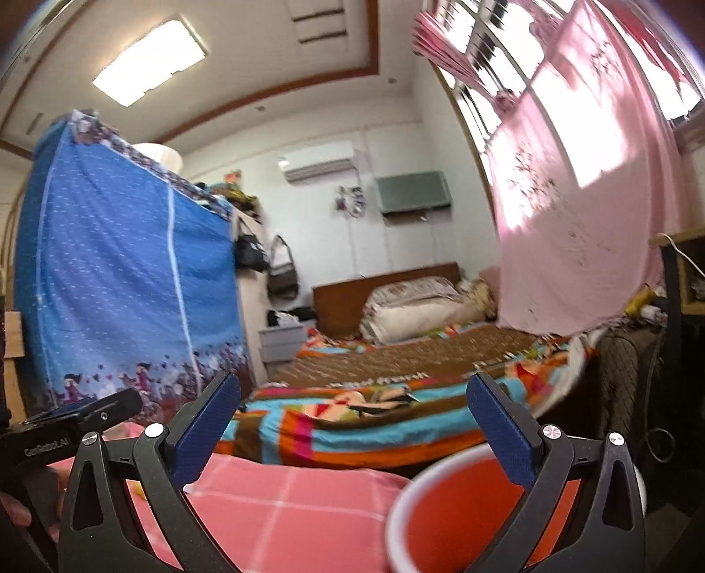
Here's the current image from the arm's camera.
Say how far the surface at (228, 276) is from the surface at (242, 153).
2.00 metres
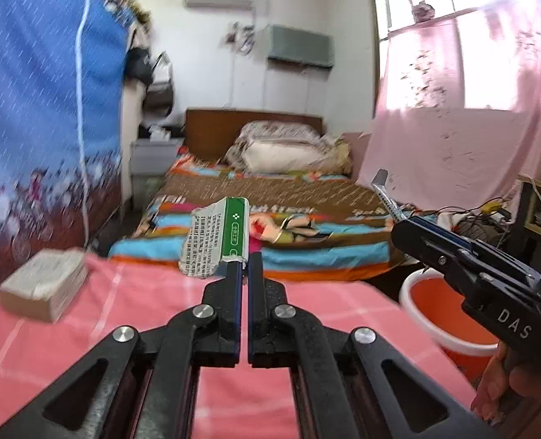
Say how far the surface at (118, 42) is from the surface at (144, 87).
0.92 metres
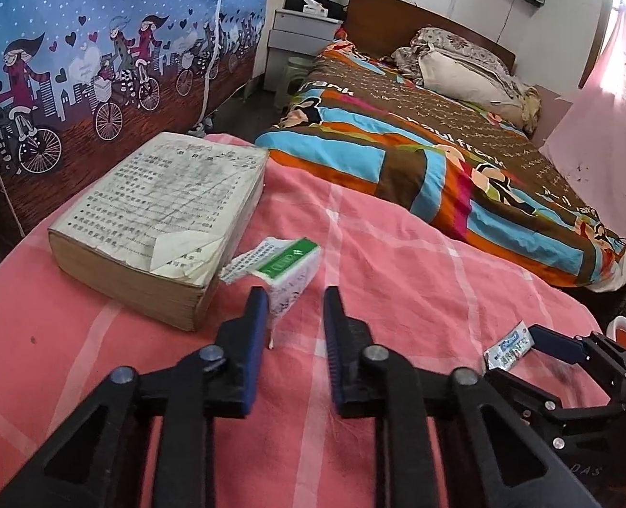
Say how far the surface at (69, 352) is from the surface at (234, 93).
1.57 metres
